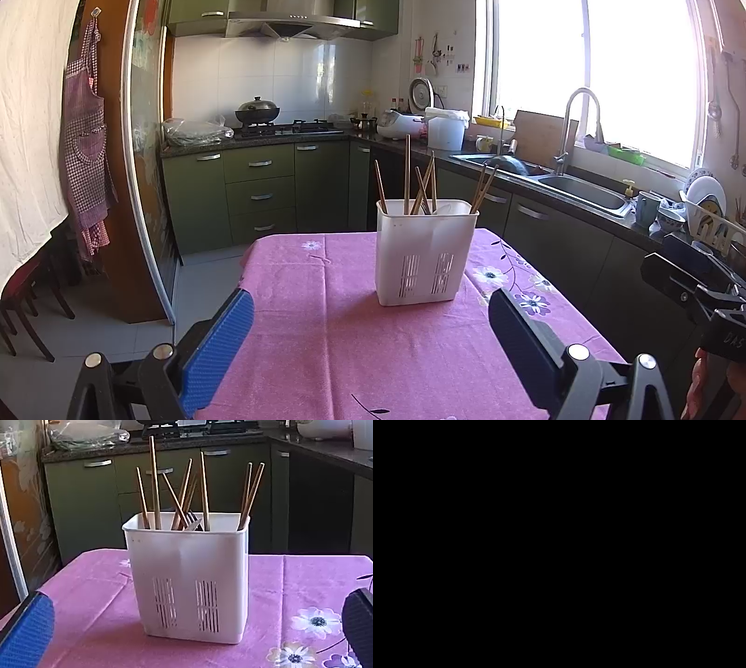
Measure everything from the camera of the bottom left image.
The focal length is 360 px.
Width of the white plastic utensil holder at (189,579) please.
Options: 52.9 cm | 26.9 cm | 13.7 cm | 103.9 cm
13.7 cm
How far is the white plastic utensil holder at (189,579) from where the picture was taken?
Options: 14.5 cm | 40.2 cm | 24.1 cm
40.2 cm
